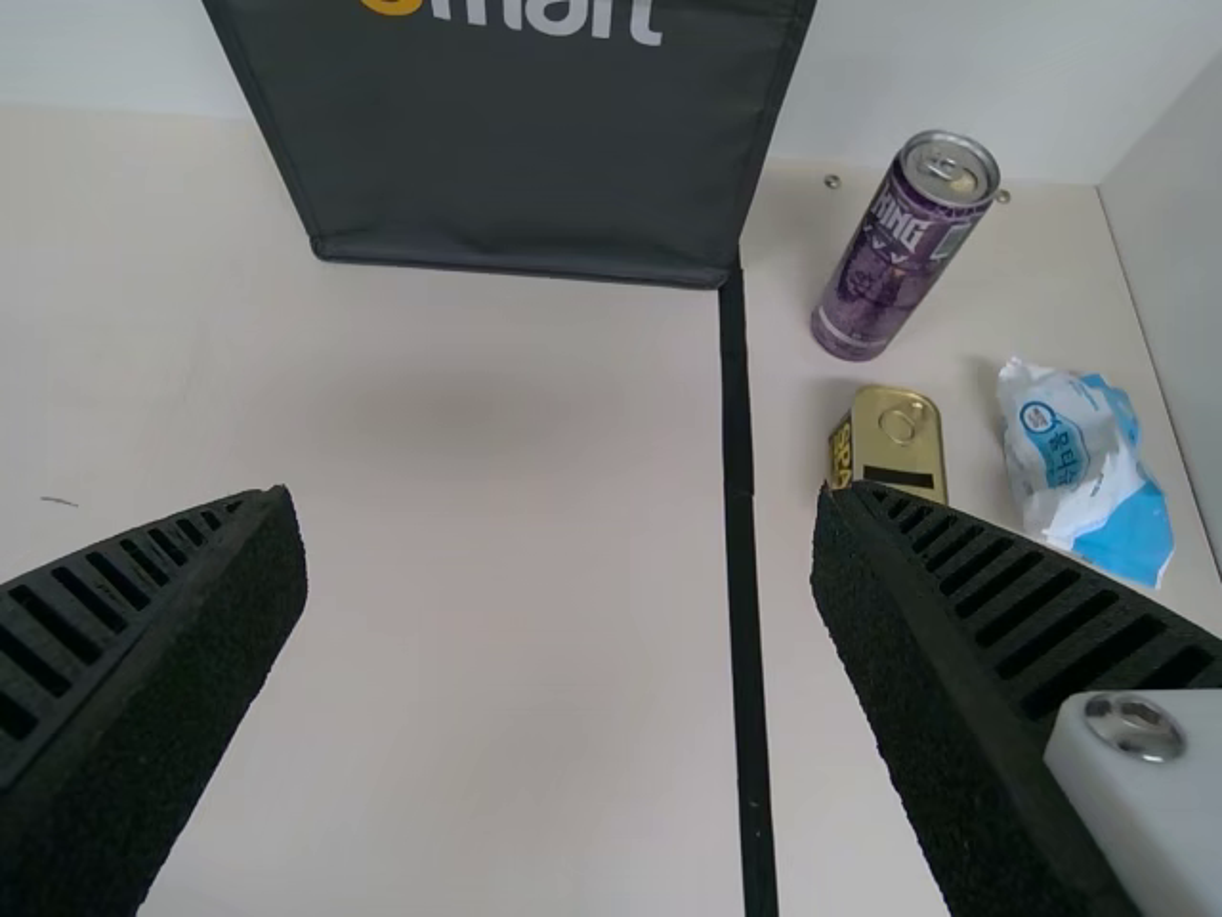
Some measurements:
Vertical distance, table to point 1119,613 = 360 mm.
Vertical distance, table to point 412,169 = 85 mm.
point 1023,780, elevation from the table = 367 mm.
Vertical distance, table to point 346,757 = 0 mm.
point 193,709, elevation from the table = 342 mm.
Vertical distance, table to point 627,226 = 51 mm.
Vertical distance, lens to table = 431 mm.
